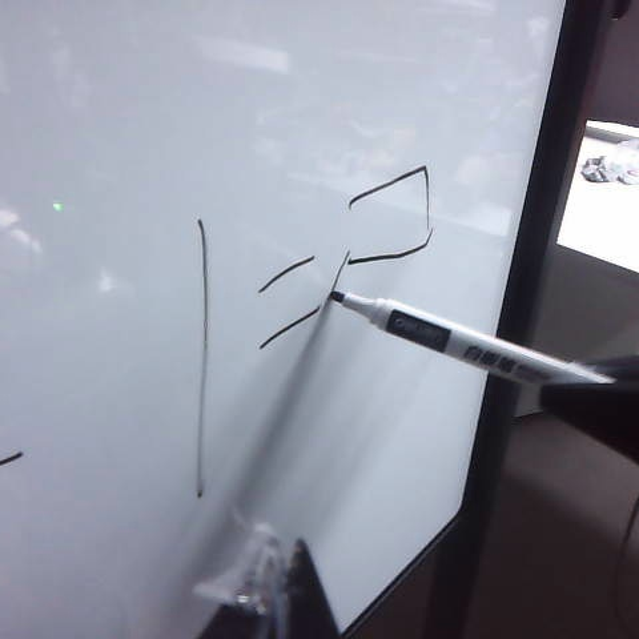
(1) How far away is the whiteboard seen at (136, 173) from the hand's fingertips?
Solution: The whiteboard seen at (136, 173) is 135 mm away.
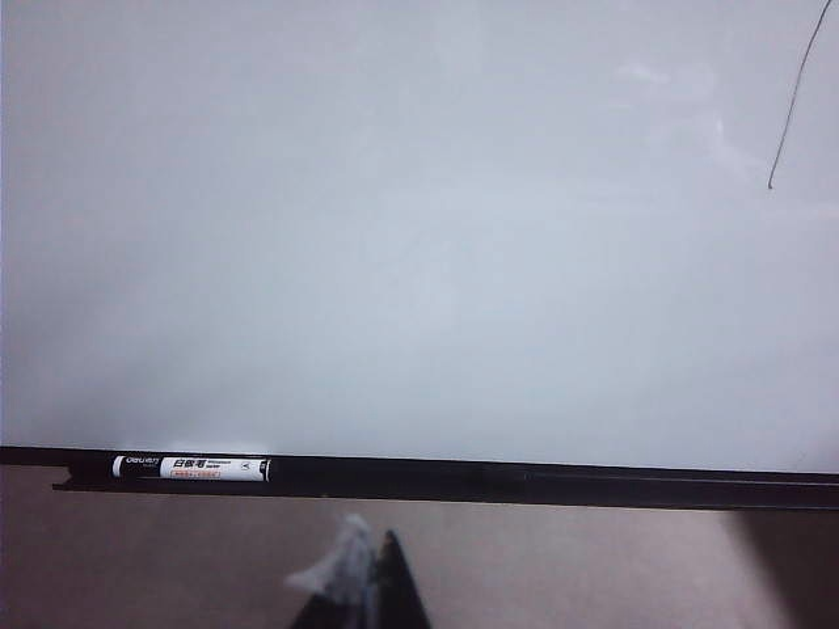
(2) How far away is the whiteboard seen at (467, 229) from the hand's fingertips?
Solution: The whiteboard seen at (467, 229) is 306 mm away.
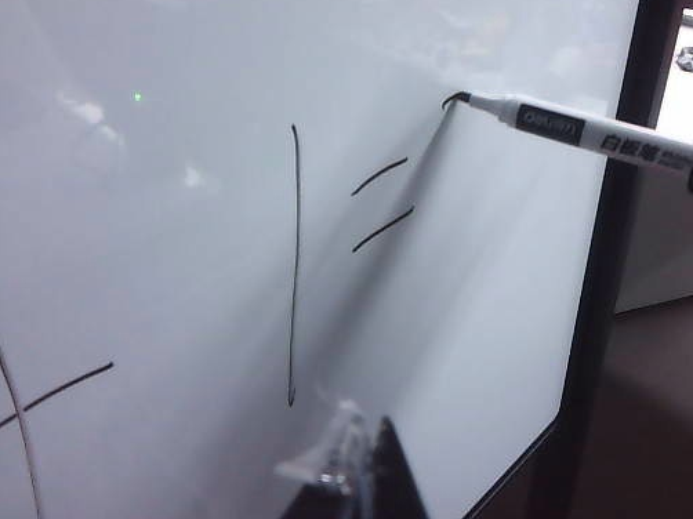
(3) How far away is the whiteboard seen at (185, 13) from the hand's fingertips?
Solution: The whiteboard seen at (185, 13) is 132 mm away.
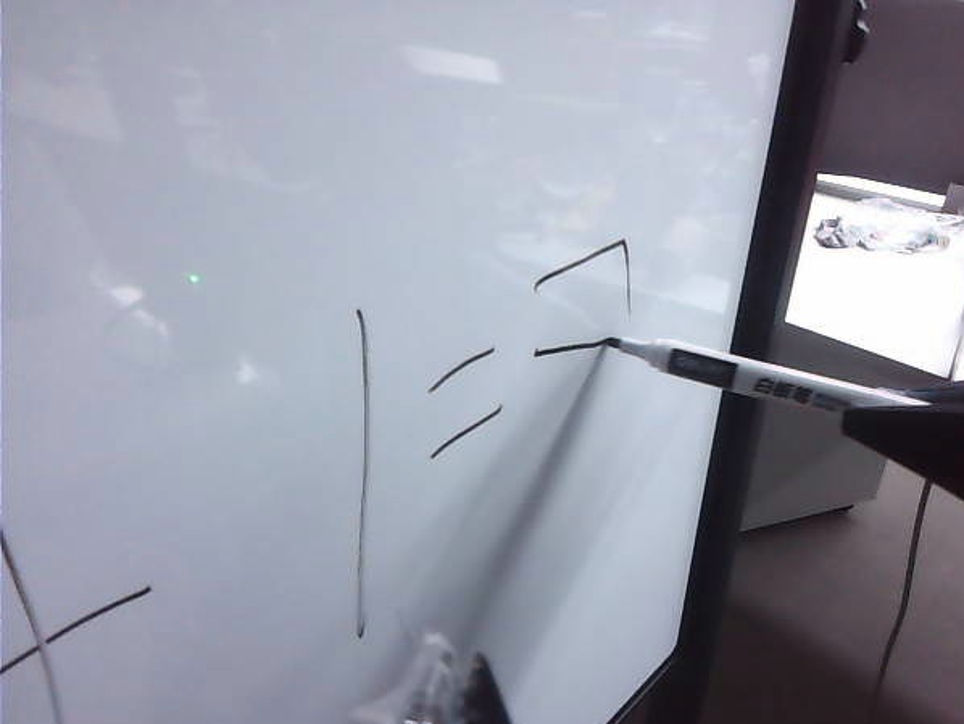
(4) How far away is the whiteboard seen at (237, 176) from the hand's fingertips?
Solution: The whiteboard seen at (237, 176) is 135 mm away.
